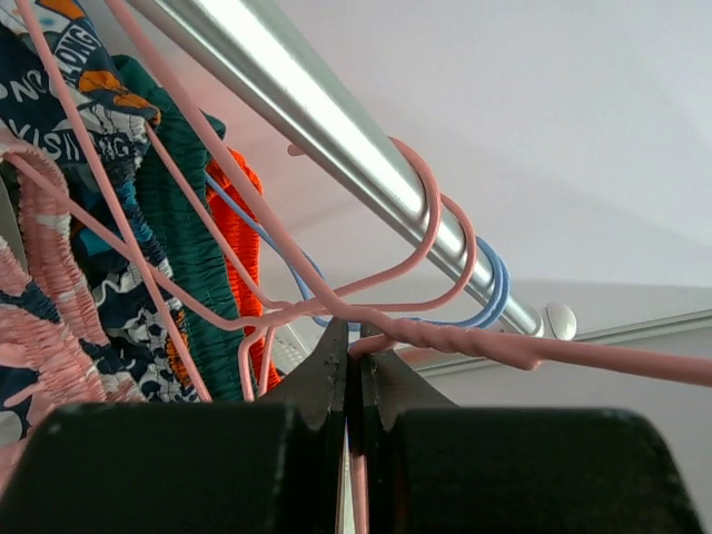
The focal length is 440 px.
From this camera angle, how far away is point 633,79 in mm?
349

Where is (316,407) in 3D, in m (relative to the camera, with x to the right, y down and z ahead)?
(-0.007, 0.023, 0.072)

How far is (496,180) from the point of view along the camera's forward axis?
0.460 metres

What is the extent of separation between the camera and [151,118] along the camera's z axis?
0.232m

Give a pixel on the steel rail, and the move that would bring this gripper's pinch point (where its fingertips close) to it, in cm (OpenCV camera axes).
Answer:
(302, 106), offset (-1.1, -5.7, -4.5)

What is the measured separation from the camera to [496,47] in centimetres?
31.9

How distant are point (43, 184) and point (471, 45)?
28.8 centimetres

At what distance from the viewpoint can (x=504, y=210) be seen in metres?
0.513

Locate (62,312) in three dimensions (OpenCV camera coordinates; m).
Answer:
(-0.159, 0.023, 0.232)

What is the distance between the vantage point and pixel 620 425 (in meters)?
0.033

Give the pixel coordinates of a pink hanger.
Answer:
(445,337)

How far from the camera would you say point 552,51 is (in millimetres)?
322

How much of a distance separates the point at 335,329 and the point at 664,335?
40.61 inches

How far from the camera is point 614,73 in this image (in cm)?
34.4

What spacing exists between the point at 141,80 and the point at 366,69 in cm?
15.7

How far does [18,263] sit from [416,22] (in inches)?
11.12

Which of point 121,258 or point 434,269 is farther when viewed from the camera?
point 434,269

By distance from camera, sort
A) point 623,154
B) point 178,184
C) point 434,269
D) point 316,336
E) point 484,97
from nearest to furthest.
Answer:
point 178,184, point 484,97, point 623,154, point 434,269, point 316,336

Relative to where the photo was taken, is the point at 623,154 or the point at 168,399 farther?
the point at 623,154
